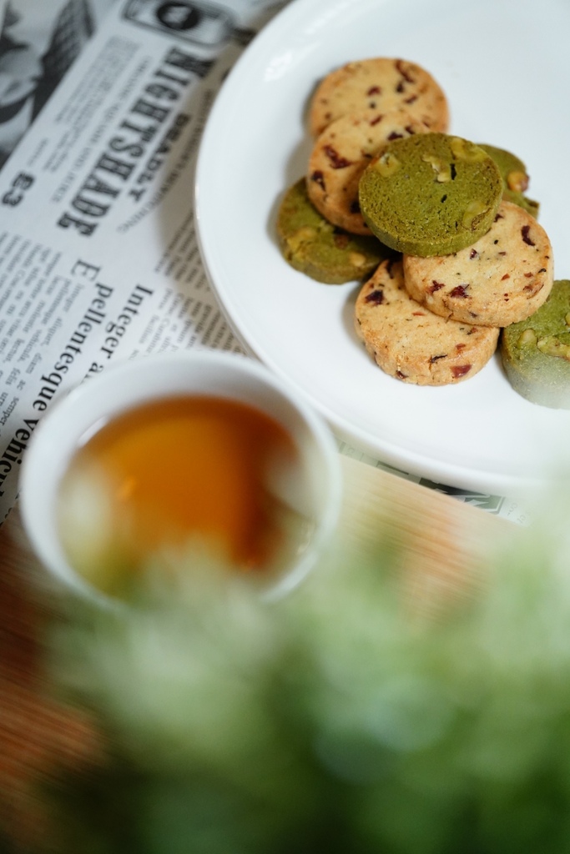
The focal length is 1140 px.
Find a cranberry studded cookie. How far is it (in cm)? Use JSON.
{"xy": [489, 273], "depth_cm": 35.3}
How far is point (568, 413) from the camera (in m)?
0.35
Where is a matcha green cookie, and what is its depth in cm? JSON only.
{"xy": [430, 193], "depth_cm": 35.7}
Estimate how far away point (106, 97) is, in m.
0.44
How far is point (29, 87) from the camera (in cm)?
44.3
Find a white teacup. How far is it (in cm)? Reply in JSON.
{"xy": [163, 386], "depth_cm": 30.4}
